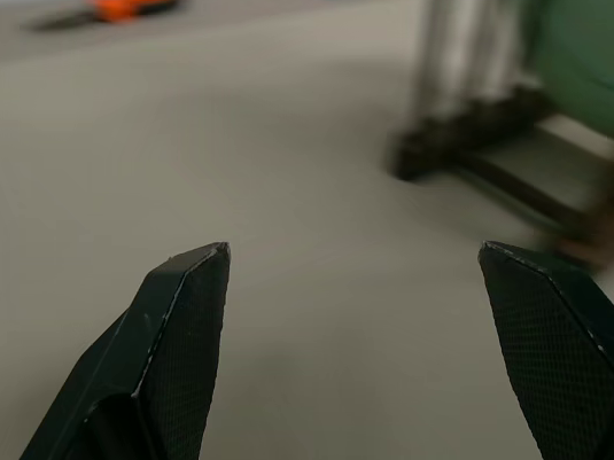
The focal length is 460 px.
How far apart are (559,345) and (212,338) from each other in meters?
0.061

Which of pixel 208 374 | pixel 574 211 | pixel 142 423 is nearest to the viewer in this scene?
pixel 142 423

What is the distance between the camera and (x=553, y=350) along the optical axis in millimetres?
73

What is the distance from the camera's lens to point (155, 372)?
6.2 cm

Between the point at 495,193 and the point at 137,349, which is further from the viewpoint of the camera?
the point at 495,193

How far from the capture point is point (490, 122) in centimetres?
26.7

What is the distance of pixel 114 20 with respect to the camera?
0.469 metres

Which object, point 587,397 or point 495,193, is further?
point 495,193

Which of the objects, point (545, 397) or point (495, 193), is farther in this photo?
point (495, 193)

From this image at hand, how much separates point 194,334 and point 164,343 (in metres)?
0.012

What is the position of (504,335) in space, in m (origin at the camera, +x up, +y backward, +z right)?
(-0.022, -0.093, 0.041)

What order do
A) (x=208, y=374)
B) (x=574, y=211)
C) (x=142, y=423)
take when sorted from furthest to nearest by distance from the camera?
(x=574, y=211), (x=208, y=374), (x=142, y=423)

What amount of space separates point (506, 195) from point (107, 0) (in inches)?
18.04

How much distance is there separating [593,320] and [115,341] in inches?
2.76

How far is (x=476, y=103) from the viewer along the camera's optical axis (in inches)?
10.84

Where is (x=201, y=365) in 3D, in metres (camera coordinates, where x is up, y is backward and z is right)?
(-0.024, -0.080, -0.018)

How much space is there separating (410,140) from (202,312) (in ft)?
0.624

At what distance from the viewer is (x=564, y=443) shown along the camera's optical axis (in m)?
0.071

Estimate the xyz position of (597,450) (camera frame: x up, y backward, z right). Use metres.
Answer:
(-0.031, -0.063, 0.041)

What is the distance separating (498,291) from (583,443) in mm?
34

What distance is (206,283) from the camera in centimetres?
8.6

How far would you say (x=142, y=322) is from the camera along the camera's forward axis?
6.7 centimetres

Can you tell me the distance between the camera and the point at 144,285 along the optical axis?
0.245 ft
